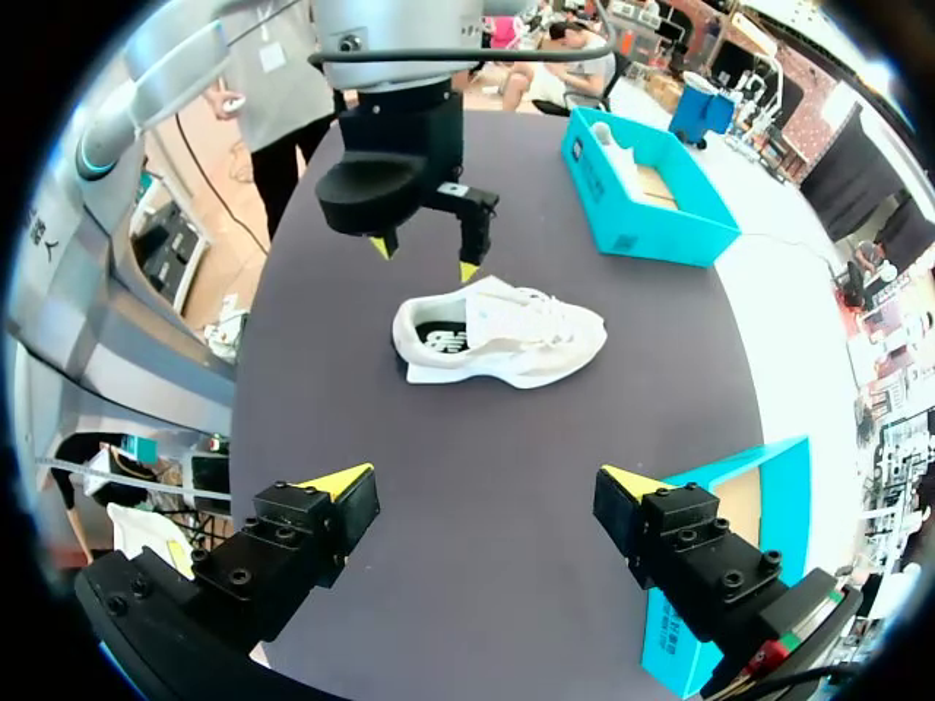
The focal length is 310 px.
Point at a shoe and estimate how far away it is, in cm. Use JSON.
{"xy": [498, 332], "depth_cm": 35.1}
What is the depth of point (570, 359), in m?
0.393
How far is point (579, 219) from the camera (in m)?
0.551
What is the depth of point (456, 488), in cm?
37.4
